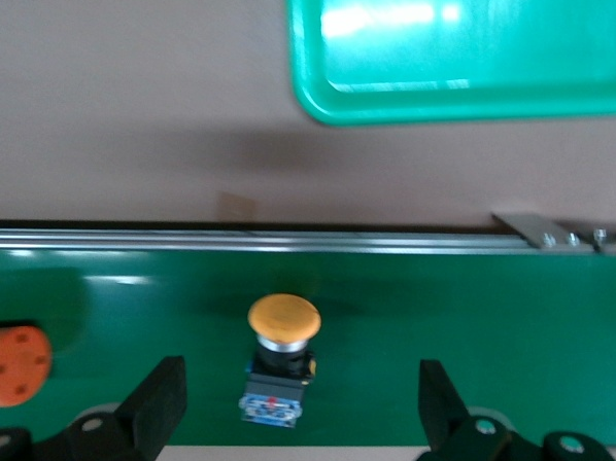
Tell me whether the jaws would still fall short of the yellow button located at (x=284, y=318) once pushed 3.7 cm along their axis. Answer in JSON. Answer: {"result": true}
The yellow button located at (x=284, y=318) left of the gripper? Answer in JSON. Answer: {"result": true}
